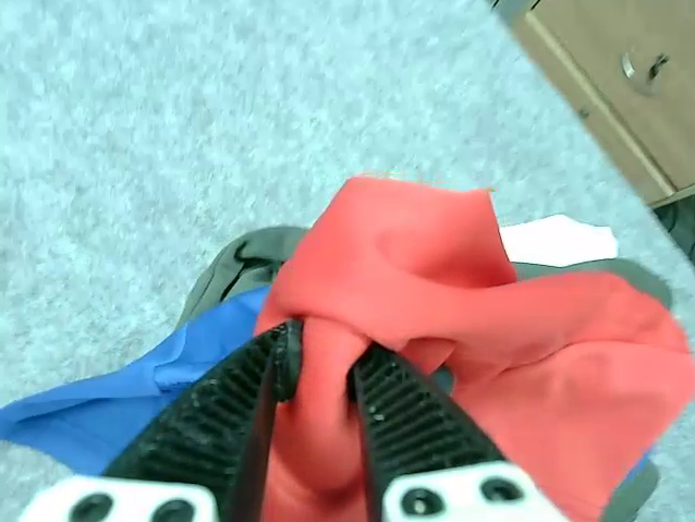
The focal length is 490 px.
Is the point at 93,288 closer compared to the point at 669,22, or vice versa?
the point at 93,288

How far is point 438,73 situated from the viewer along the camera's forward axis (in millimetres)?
372

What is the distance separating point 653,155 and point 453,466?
109.6 cm

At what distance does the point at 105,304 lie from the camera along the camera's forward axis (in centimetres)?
29.0

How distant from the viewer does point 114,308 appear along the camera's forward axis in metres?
0.29

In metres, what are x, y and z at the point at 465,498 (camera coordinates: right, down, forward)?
(0.017, 0.034, 0.073)

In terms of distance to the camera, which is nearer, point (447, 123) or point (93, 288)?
point (93, 288)

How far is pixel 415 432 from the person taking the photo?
0.299 ft

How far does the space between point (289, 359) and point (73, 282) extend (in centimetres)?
22.6

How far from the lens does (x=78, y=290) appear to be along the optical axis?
28.9 centimetres

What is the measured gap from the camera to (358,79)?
361 mm

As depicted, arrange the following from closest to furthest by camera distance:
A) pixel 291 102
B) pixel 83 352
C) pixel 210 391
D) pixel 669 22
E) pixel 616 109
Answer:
pixel 210 391 → pixel 83 352 → pixel 291 102 → pixel 669 22 → pixel 616 109

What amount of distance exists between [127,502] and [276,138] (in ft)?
0.97

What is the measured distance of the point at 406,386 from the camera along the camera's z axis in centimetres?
10.3

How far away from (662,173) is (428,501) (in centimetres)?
111.8

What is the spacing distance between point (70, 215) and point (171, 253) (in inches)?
2.53

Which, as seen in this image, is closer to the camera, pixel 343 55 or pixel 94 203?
pixel 94 203

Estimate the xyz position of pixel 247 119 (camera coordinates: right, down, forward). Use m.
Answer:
(-0.069, -0.097, 0.338)

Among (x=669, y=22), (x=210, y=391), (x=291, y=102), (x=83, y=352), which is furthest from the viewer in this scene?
(x=669, y=22)

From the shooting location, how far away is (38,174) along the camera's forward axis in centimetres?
30.1

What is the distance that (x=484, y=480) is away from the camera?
0.249ft

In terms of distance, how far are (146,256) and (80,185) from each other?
0.06 metres

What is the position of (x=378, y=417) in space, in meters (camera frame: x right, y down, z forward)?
(0.006, 0.030, 0.096)
